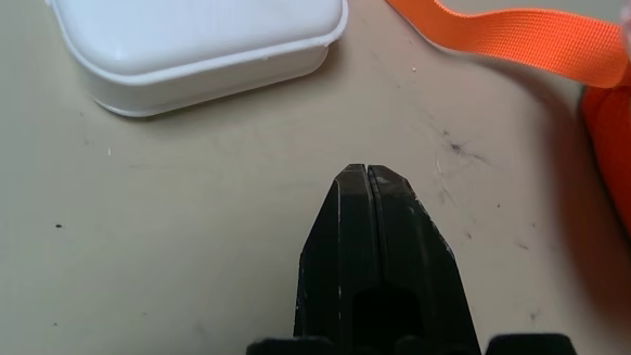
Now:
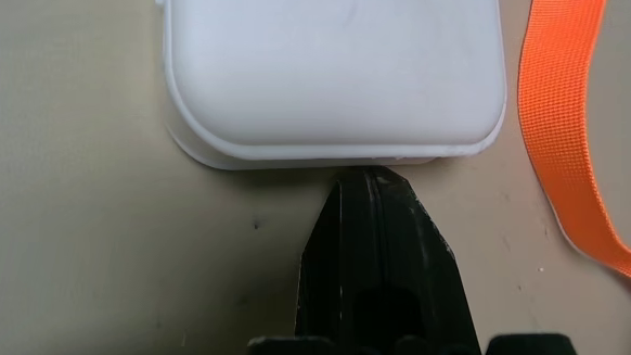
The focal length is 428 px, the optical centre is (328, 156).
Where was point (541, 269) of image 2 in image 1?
[416, 70]
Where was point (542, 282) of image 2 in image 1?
[420, 80]
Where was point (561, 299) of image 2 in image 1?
[443, 89]
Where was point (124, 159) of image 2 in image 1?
[26, 44]
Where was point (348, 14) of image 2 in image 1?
out of view
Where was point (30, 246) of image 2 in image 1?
out of view
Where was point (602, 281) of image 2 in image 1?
[480, 72]
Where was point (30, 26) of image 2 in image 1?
out of view
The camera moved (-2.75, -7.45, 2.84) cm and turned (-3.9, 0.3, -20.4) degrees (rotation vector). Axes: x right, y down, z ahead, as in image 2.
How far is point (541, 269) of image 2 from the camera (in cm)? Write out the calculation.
Same point in image 1: (416, 70)
Lens distortion: small
With the camera's turn undone = (416, 70) rotated by (3.9, -0.3, 20.4) degrees = (445, 76)
Parallax in y = 76 - 269 = -193 px
Pixels from centre = 76 - 156 = -80 px
Depth = (focal length * move down - pixels from centre * move ahead) / parallax = (428 * (-7.45) - (-80) * 2.84) / (-193) = (-3188.6 - (-227.2)) / (-193) = -2961.4 / (-193) = 15.3 cm
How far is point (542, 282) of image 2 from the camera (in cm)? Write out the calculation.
Same point in image 1: (420, 80)
Lens distortion: small
With the camera's turn undone = (420, 80) rotated by (3.9, -0.3, 20.4) degrees = (445, 87)
Parallax in y = 87 - 282 = -195 px
Pixels from centre = 87 - 156 = -69 px
Depth = (focal length * move down - pixels from centre * move ahead) / parallax = (428 * (-7.45) - (-69) * 2.84) / (-195) = (-3188.6 - (-195.96)) / (-195) = -2992.64 / (-195) = 15.3 cm
